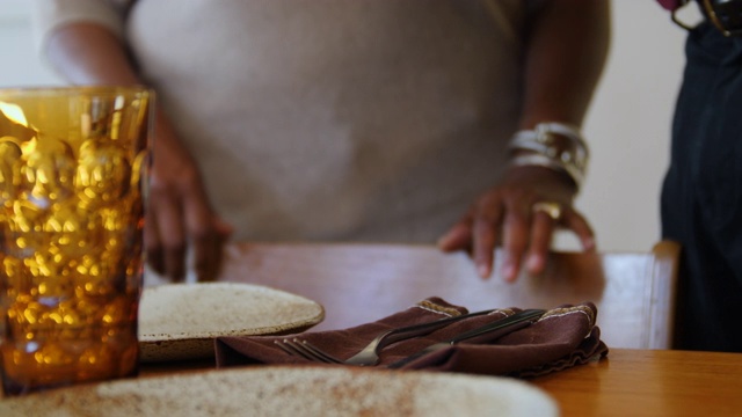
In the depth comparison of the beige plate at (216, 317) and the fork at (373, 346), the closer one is the fork.
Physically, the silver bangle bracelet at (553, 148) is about 7cm in length.
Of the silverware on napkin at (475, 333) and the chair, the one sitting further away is the chair.
